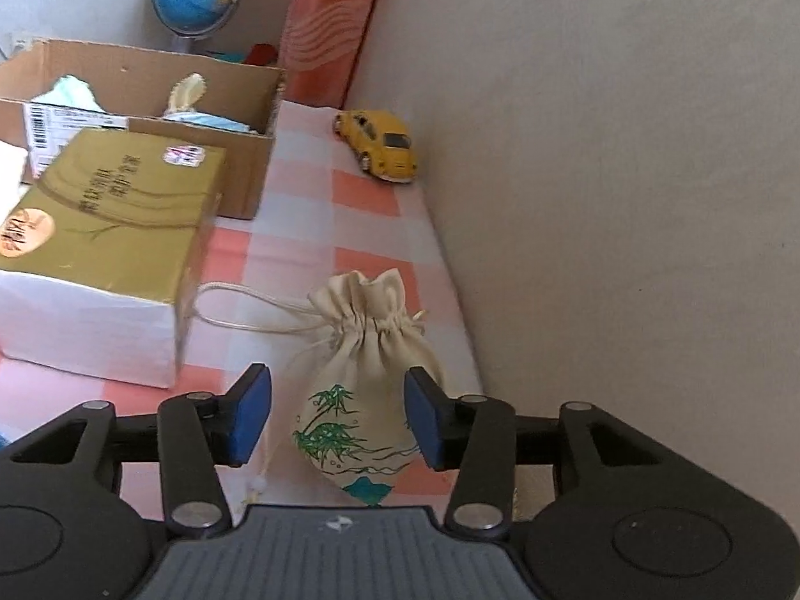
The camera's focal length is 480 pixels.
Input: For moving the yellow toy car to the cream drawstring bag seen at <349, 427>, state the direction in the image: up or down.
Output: Down.
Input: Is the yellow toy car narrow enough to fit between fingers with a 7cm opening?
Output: Yes.
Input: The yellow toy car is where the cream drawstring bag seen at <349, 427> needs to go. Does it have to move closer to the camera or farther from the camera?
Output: Farther.
